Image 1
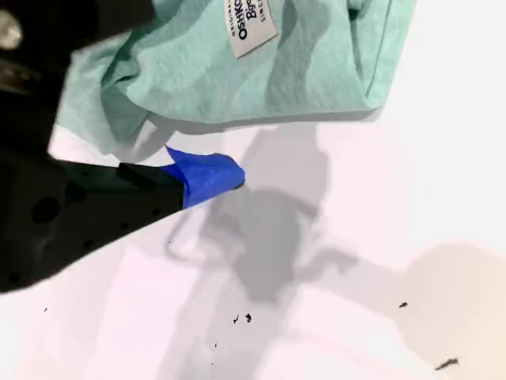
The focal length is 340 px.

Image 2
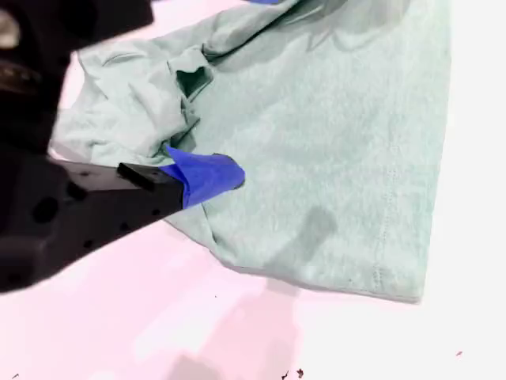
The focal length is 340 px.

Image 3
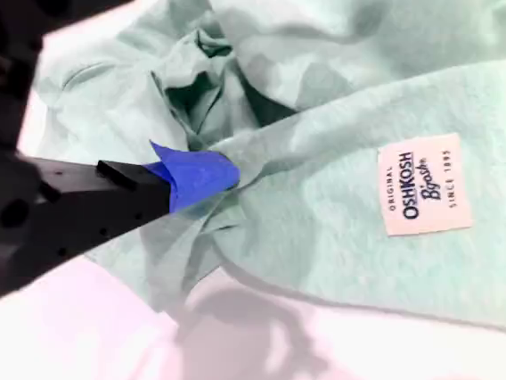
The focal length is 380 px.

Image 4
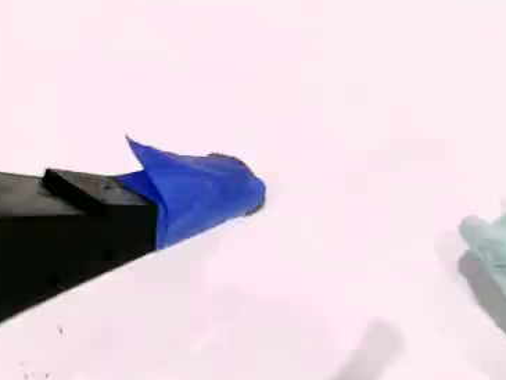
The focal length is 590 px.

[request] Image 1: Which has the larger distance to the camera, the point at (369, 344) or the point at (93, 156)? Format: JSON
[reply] {"result": "point at (93, 156)"}
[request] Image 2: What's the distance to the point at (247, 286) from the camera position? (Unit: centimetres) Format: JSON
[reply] {"result_cm": 16.1}
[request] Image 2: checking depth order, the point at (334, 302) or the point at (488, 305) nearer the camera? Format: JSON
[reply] {"result": "point at (488, 305)"}
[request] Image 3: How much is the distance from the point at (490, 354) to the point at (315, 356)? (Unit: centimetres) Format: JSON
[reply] {"result_cm": 4.9}
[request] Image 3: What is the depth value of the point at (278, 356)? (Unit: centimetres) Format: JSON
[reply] {"result_cm": 12.9}
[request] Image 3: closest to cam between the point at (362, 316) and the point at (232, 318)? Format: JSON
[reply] {"result": "point at (362, 316)"}
